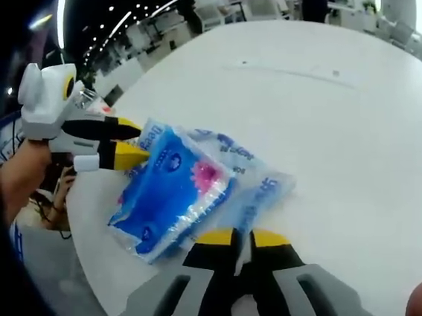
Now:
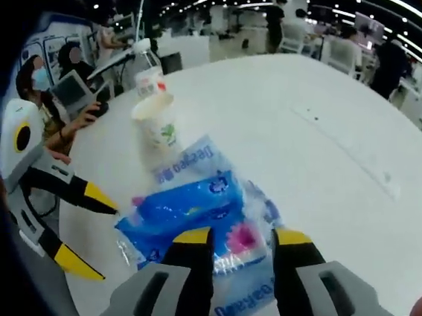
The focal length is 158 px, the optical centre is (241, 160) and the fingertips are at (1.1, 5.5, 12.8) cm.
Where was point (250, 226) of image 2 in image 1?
[207, 160]
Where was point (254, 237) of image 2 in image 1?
[215, 168]
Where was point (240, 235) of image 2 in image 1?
[202, 172]
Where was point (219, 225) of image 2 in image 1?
[180, 174]
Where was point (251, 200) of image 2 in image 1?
[203, 143]
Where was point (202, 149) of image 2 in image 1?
[151, 131]
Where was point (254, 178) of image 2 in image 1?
[204, 127]
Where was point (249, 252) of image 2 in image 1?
[217, 183]
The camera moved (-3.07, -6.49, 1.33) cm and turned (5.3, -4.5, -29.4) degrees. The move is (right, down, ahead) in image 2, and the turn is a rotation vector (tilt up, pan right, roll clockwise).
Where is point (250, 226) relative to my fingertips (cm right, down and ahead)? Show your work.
Same point in image 1: (207, 160)
Lens distortion: too large to triangulate
Depth ≈ 14.5 cm
Right of the camera ≈ 0.9 cm
Down from the camera ≈ 6.5 cm
From the fingertips = (right, down, depth) - fingertips = (0.9, 6.5, 14.5) - (1.1, 5.5, 12.8) = (-0.2, 1.0, 1.7) cm
Between the fingers? no
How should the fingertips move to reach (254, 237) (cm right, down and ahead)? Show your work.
Same point in image 1: (215, 168)
Lens distortion: too large to triangulate
Depth ≈ 14.0 cm
Right of the camera ≈ 1.3 cm
Down from the camera ≈ 7.5 cm
From the fingertips = (right, down, depth) - fingertips = (1.3, 7.5, 14.0) - (1.1, 5.5, 12.8) = (0.2, 2.0, 1.2) cm
Between the fingers? no
